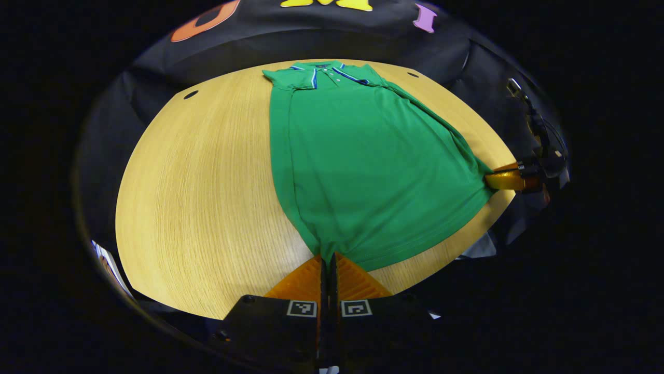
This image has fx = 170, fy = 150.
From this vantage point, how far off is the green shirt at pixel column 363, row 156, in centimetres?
It's about 20.6 centimetres away.
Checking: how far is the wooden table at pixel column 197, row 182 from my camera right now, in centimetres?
Depth: 17.0 centimetres.
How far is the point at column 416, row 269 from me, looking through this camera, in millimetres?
Somewhere near 146 millimetres.
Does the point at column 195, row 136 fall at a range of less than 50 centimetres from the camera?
Yep
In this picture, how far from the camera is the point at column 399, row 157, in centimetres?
The point at column 399, row 157 sits about 21.2 centimetres away.
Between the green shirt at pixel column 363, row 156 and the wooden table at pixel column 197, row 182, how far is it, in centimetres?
Just about 22.6 centimetres.
